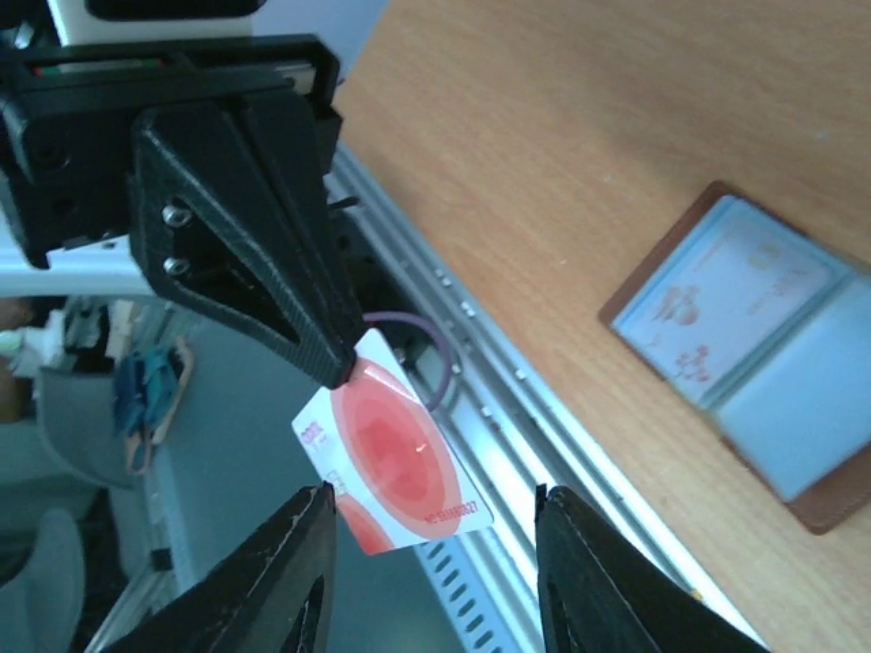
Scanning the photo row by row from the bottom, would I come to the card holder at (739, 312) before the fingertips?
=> No.
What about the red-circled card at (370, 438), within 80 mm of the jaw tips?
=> Yes.
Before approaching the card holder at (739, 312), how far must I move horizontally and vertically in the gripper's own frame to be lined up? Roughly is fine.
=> Right by 15 cm, then down by 4 cm.
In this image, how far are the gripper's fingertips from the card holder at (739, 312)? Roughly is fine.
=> About 24 cm.
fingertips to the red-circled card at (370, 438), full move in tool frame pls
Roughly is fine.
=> Left by 2 cm, then down by 2 cm, then forward by 5 cm.
